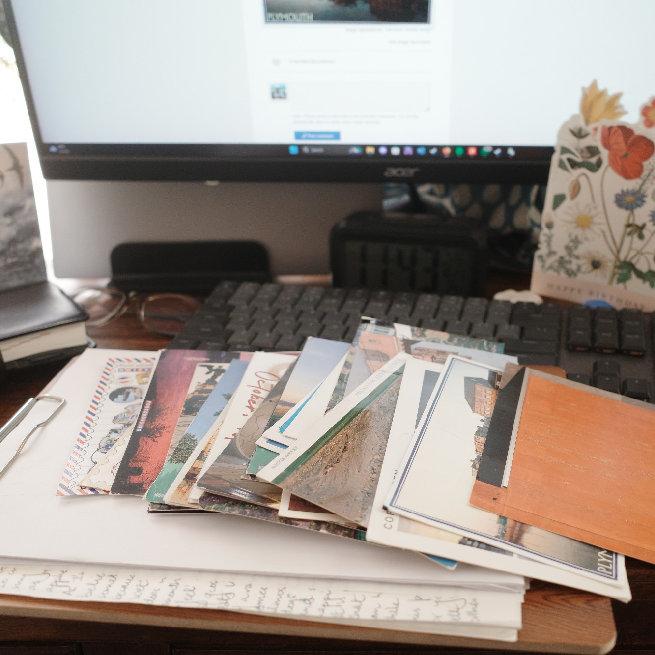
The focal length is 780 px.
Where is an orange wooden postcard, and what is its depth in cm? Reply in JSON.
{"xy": [597, 472], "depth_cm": 42.3}
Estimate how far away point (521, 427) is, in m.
0.443
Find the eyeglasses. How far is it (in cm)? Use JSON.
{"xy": [146, 312], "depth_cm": 63.9}
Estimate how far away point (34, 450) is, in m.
0.454
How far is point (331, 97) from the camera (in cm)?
60.4
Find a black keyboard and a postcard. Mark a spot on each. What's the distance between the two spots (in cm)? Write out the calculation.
Black keyboard: pixel (536, 335), depth ≈ 54.8 cm
Postcard: pixel (457, 475), depth ≈ 40.8 cm
Gap in the image plane ≈ 10.1 cm
Depth gap = 54.8 − 40.8 = 14.0 cm
Distance = √(gap in the image plane² + depth gap²) = √(10.1² + 14.0²) = 17.3 cm
